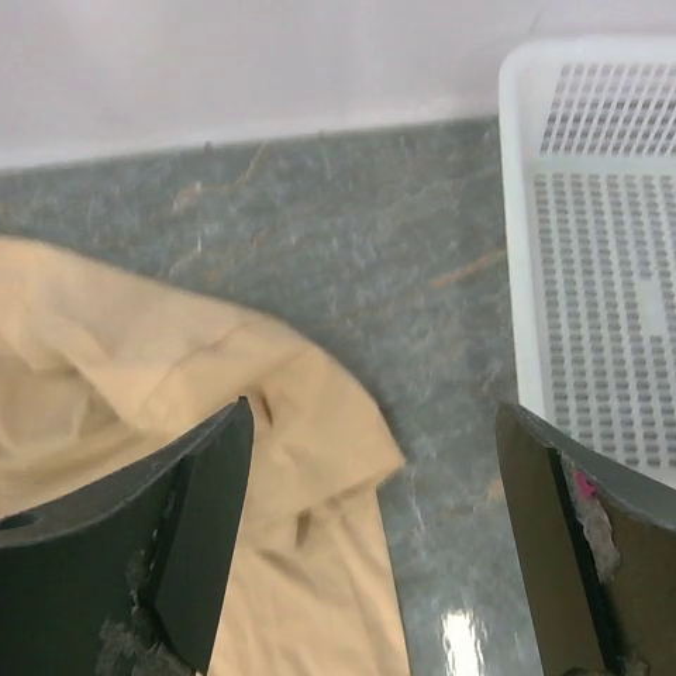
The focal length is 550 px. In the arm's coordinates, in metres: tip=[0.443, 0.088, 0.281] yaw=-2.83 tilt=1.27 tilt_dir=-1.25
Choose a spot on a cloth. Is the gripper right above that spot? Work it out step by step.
Cloth: pixel (78, 365)
Where the gripper would land: (385, 513)
Error right in the image ~ -0.212 m
Error up in the image ~ 0.095 m
Image right, in the arm's axes = (cos(yaw), sin(yaw)) = (cos(-2.83), sin(-2.83)) = (-0.952, -0.307)
Image up, in the arm's axes = (-sin(yaw), cos(yaw)) = (0.307, -0.952)
Move = error right * image right + error up * image up = -0.212 * (-0.952, -0.307) + 0.095 * (0.307, -0.952) = (0.231, -0.025) m
New position = tip + move = (0.443, 0.088) + (0.231, -0.025) = (0.674, 0.063) m
Length of the move = sqrt(0.231**2 + (-0.025)**2) = 0.232 m
Lined up (within 0.02 m)? 0.232 >= 0.02, so no
